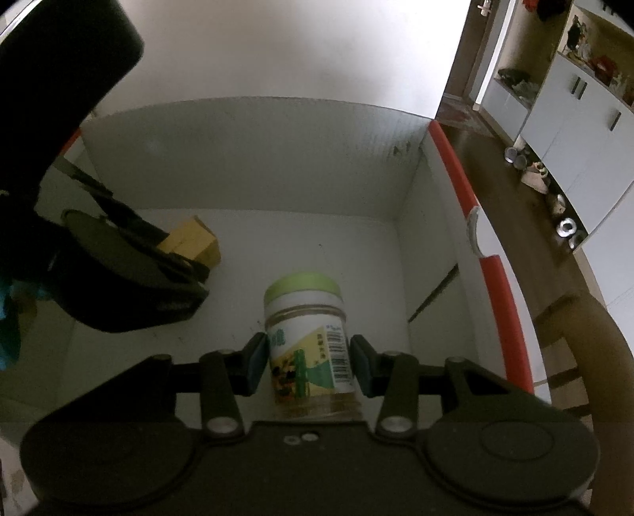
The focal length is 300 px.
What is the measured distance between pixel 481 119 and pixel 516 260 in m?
1.50

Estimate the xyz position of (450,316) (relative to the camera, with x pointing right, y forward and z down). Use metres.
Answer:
(0.078, 0.150, 0.026)

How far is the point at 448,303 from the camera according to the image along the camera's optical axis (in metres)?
0.15

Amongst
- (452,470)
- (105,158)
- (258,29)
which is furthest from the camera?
(258,29)

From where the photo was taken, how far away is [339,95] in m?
0.84

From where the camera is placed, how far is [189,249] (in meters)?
0.18

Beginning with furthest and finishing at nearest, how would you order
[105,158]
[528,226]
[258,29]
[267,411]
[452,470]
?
1. [528,226]
2. [258,29]
3. [105,158]
4. [267,411]
5. [452,470]

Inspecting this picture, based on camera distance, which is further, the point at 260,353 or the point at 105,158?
the point at 105,158

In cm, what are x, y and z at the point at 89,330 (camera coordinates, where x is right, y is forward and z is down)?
(-16.9, 17.6, 4.6)

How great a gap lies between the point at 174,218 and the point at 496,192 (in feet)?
5.87

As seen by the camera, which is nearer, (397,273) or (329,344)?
(329,344)

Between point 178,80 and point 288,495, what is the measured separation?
104.0cm

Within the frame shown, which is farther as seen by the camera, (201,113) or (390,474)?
(201,113)

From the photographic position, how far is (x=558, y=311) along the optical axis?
1012 mm

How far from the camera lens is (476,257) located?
0.421 ft

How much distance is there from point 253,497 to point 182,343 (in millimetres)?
159

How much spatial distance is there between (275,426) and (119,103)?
1142 millimetres

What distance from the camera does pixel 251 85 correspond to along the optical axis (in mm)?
793

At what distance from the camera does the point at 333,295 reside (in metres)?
0.15

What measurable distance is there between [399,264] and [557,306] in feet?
4.49

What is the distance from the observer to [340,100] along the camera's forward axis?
33.56 inches

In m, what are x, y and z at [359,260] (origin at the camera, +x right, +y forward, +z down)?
(0.038, 0.229, -0.008)

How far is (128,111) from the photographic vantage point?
0.16m
